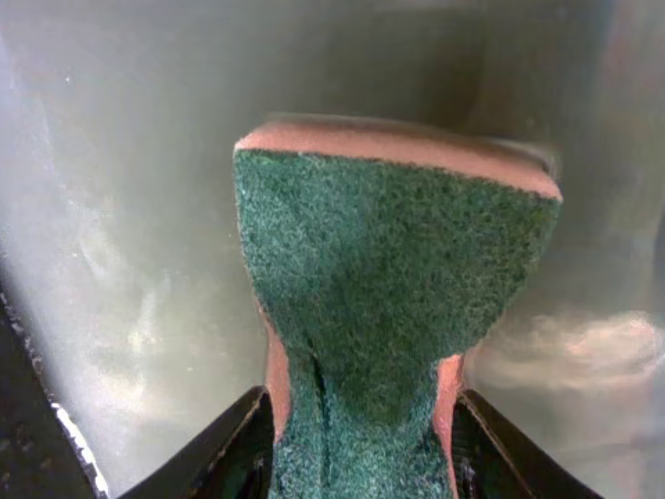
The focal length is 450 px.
Judging by depth only, is the spot at pixel (481, 406) nearer to the viewer than the glossy black tray at (86, 208)? Answer in JSON. -> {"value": true}
please estimate depth for the spot at pixel (413, 173)
Give it in cm. No need to be exact. Answer in JSON. -> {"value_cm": 7}
I'd like the distance from the camera to the spot at pixel (570, 277). Give it in cm. No need to be exact. Answer in JSON. -> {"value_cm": 10}
How far away from the viewer does the spot at pixel (94, 381) sit? Give it in cm. No need to be exact. Answer in JSON. -> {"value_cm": 13}
